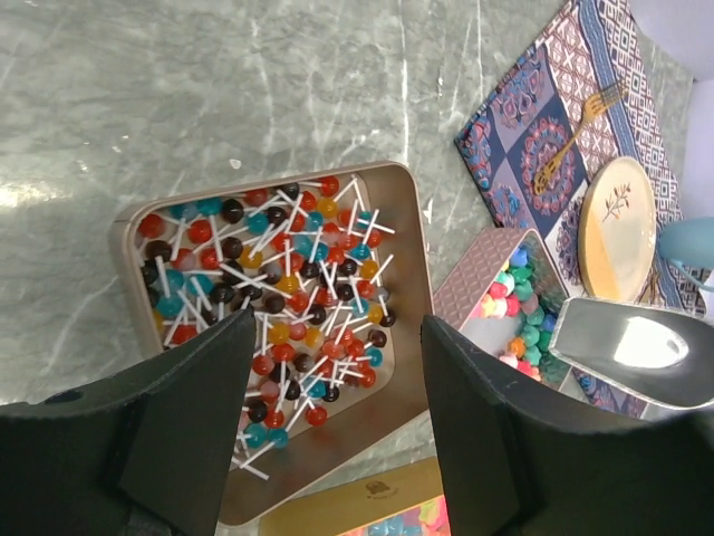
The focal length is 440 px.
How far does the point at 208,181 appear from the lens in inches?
10.69

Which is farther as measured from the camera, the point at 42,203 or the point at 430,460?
the point at 430,460

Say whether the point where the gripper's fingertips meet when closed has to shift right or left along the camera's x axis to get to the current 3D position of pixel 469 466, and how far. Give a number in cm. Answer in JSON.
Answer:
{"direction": "right", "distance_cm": 2.9}

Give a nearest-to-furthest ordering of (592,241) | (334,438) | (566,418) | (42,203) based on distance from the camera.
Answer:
(566,418), (42,203), (334,438), (592,241)

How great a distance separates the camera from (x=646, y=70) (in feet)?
2.01

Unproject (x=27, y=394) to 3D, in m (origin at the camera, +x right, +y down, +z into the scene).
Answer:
(-0.172, 0.065, 0.226)

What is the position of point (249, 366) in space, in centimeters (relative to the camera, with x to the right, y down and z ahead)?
(-3.5, 3.1, 14.3)

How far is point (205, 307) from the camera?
0.870ft

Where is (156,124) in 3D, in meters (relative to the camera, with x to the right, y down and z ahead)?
(-0.115, -0.085, 0.251)

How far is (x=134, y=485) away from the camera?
7.0 cm

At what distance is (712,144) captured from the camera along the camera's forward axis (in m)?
0.74

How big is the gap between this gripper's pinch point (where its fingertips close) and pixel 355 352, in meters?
0.19

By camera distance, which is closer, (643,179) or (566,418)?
(566,418)

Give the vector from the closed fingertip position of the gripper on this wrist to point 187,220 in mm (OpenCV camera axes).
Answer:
(-93, -47, 107)

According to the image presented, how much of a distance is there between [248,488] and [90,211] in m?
0.19

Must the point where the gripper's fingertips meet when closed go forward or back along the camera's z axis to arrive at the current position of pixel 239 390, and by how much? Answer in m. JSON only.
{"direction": "back", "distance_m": 0.018}

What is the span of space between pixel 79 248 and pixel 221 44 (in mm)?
148

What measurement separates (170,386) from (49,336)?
19.5 centimetres

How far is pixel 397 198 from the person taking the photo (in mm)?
311

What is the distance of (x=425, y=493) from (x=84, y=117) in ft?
1.16

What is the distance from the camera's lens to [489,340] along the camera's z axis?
0.45 m

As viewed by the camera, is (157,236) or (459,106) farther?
(459,106)

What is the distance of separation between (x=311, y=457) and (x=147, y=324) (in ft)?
0.49

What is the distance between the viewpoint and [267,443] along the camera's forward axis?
29.9 cm

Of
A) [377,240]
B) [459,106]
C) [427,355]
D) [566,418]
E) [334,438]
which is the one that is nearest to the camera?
[566,418]

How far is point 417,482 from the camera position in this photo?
367 mm

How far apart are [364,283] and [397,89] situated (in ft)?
0.52
